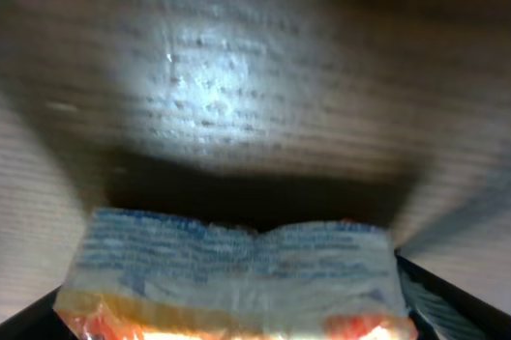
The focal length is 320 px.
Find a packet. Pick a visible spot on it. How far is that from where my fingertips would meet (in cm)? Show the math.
Where the fingertips would meet: pixel (235, 287), depth ≈ 9.5 cm
Packet: pixel (179, 283), depth ≈ 6.4 cm
Forward = object depth − fingertip depth = 6.4 − 9.5 = -3.1 cm
Right of the fingertips ≈ -1.1 cm
Down from the fingertips ≈ -1.2 cm
Total distance = √(forward² + right² + down²) = √((-3.1)² + (-1.1)² + (-1.2)²) = 3.5 cm
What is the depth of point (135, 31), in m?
0.043
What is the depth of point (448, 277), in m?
0.103
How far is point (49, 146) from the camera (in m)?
0.063
